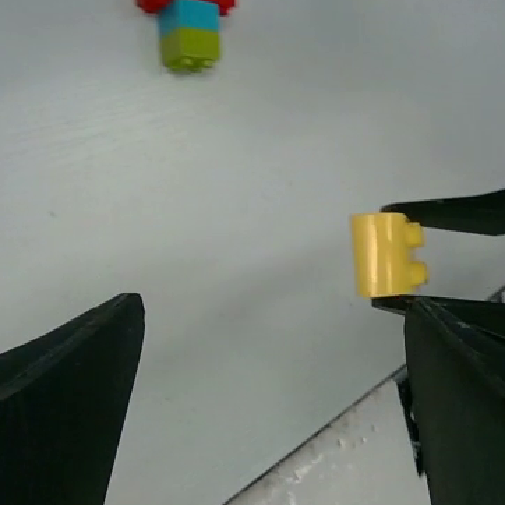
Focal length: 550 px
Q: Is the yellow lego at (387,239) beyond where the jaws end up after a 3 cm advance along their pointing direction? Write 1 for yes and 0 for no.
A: 1
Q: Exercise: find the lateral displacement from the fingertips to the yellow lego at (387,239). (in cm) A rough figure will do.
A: right by 4 cm
